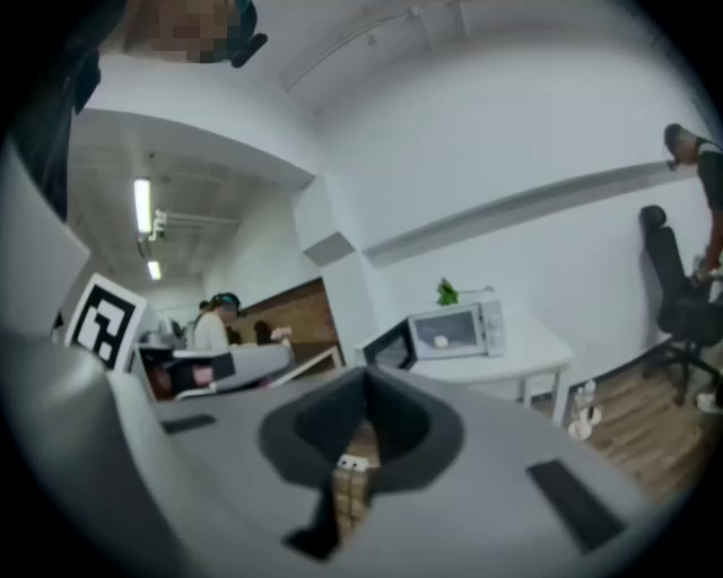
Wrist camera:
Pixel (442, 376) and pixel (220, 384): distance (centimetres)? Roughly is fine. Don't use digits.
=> seventy centimetres
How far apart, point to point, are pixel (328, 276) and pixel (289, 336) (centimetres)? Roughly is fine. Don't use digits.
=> one hundred twenty-seven centimetres
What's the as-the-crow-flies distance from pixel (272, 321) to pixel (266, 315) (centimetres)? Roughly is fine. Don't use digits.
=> twenty centimetres
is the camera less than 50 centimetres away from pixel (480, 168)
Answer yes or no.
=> no
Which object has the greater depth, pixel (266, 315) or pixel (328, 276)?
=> pixel (266, 315)
